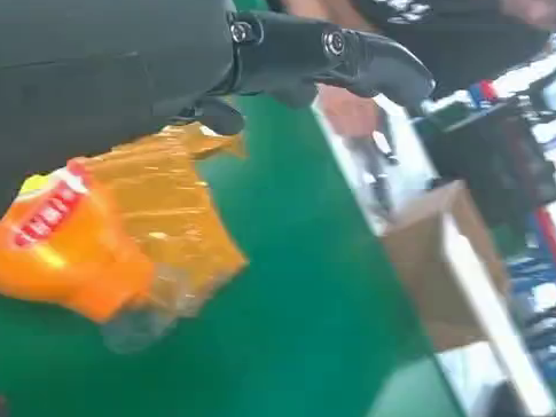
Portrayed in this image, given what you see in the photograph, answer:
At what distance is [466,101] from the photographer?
2.586 meters

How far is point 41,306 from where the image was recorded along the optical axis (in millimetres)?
303

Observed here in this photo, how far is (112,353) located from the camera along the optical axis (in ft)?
1.051

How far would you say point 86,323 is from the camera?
31.9cm
